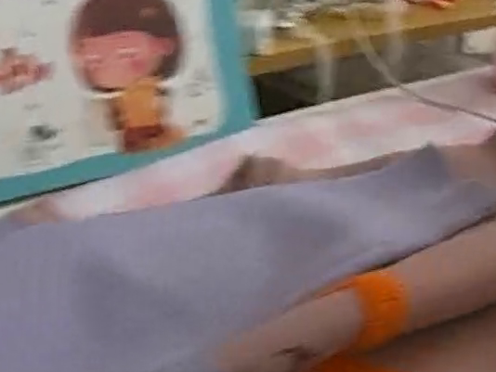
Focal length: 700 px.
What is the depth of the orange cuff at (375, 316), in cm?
24.5
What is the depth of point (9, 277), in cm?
26.8
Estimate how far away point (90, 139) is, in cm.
39.5
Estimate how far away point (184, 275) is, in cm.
27.0
